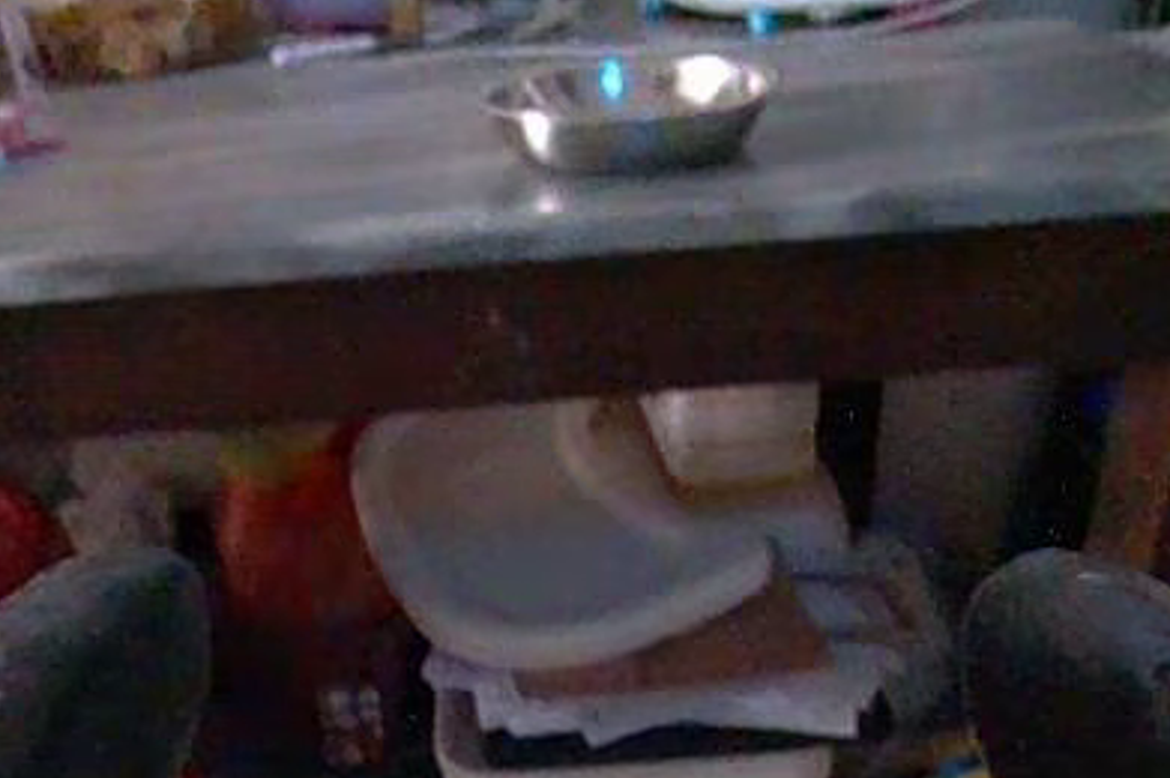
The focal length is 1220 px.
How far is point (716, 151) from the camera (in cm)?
50.9
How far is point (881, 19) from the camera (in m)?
0.775
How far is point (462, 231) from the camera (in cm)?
46.8
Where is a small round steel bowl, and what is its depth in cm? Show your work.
Position in the image: (626, 127)
Opposite edges: (489, 113), (758, 113)
Size in pixels = 758 - 489 = 269 px
Real size ≈ 11.4 cm
Distance from the camera = focal length · real size / size in pixels = 1220 · 11.4 / 269 = 51.7 cm
